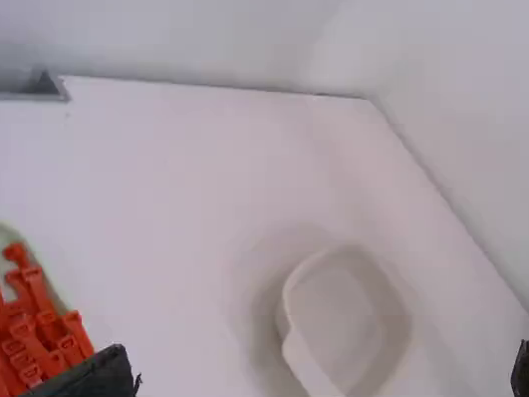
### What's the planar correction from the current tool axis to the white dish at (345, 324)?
right: 0.025 m, down: 0.215 m

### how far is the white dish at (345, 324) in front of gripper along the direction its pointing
approximately 0.264 m

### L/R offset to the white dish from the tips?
right: 0.025 m

